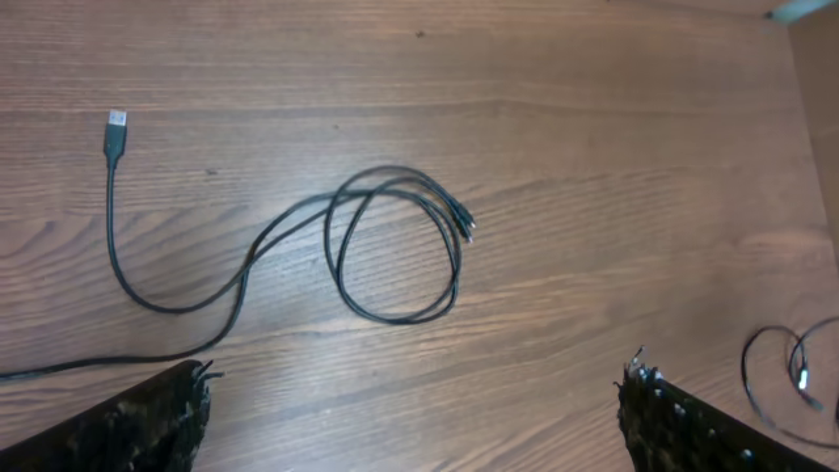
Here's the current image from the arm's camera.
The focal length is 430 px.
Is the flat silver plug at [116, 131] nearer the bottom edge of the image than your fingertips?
No
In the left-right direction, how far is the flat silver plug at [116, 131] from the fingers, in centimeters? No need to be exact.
26 cm left
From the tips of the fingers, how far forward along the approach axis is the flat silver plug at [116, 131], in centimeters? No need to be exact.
Around 29 cm
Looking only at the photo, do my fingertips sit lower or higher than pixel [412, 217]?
Lower
